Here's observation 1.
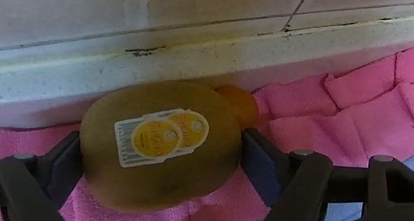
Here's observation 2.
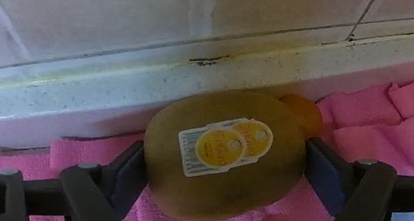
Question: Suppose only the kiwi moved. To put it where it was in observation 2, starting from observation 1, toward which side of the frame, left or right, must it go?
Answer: right

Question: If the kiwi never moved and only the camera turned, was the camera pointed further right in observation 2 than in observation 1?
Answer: no

